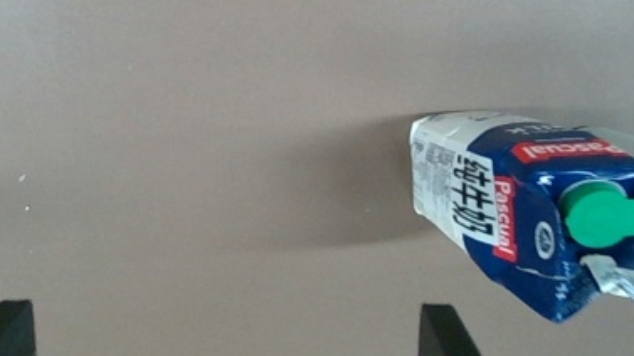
Side to side, the width of the green cap is about 3 cm.
